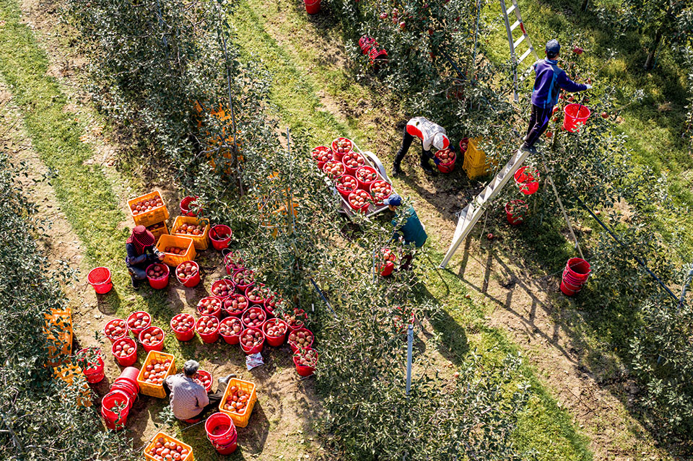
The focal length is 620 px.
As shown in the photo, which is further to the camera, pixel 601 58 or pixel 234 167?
pixel 601 58

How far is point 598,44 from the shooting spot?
672 inches

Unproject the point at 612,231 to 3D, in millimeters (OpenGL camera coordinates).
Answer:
(5383, -15, -12531)

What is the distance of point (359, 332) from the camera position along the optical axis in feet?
28.5

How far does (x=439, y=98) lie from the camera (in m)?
14.3

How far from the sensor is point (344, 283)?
362 inches

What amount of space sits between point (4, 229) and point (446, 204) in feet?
28.3

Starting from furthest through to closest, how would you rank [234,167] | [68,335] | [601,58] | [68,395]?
1. [601,58]
2. [234,167]
3. [68,335]
4. [68,395]

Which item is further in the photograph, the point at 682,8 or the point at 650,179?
the point at 682,8

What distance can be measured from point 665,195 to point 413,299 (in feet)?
17.0

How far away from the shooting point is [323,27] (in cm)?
1770

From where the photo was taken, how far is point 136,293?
1222cm

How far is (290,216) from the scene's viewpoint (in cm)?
1006

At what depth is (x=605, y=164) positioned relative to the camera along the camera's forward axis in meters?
12.0

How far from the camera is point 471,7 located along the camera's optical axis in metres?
13.8

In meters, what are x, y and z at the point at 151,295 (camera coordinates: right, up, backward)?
(-3.84, -1.28, -12.19)

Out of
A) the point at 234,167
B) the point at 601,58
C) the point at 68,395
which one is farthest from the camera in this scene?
the point at 601,58

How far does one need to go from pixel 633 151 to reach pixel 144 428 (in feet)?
40.2

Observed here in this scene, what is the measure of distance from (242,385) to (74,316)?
382cm

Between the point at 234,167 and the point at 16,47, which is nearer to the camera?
the point at 234,167

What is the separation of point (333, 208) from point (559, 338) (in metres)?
5.02

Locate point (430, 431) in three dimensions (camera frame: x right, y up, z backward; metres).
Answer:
(1.07, -2.55, -7.85)

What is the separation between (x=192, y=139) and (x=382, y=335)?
25.5 feet
